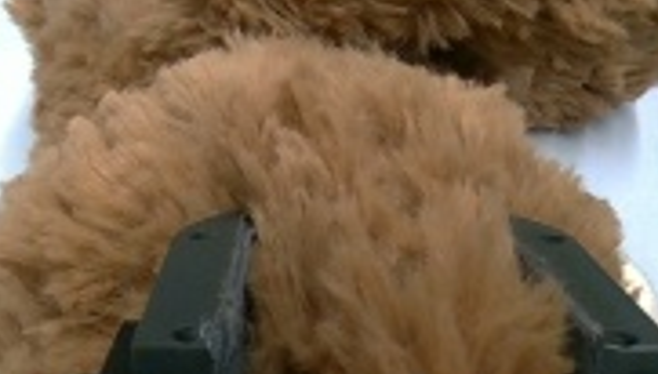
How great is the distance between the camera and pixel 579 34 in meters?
0.22

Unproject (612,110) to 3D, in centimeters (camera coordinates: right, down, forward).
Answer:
(10.1, -2.7, 28.6)

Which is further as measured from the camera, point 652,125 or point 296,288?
point 652,125

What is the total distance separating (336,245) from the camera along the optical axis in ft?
0.32

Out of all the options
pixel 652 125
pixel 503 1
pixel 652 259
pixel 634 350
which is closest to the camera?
pixel 634 350

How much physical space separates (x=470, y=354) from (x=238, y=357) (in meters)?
0.03

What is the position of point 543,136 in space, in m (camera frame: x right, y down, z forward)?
(0.074, -0.017, 0.277)

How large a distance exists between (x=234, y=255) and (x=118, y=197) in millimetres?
43

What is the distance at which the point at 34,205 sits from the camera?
0.441 ft

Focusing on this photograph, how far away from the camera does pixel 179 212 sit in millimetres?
123

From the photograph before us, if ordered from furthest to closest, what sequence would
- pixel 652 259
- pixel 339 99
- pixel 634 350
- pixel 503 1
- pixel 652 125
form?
pixel 652 125
pixel 652 259
pixel 503 1
pixel 339 99
pixel 634 350

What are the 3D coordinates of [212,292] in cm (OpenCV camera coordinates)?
(-1.2, 1.1, 8.3)

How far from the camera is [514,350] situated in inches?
3.31

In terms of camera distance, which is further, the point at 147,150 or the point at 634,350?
the point at 147,150

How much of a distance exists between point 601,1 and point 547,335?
0.525 ft

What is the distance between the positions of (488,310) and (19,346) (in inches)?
2.66

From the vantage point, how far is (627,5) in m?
0.22

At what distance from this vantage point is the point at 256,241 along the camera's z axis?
109mm

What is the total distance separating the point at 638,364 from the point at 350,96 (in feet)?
0.25

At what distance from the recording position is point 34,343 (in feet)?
0.36

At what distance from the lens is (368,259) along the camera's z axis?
93 millimetres

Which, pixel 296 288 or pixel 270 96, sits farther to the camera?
pixel 270 96

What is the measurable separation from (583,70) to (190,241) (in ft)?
0.57
